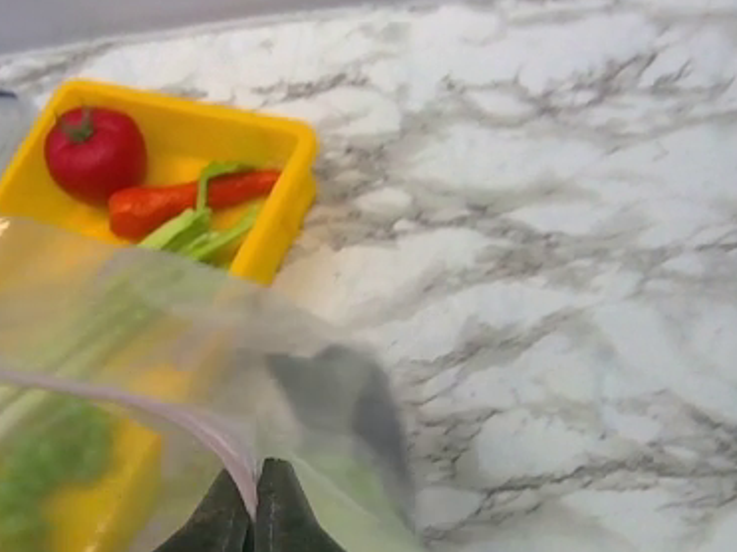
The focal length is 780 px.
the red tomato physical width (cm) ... 7.6
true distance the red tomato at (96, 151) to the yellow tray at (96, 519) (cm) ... 28.0
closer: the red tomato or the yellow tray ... yellow tray
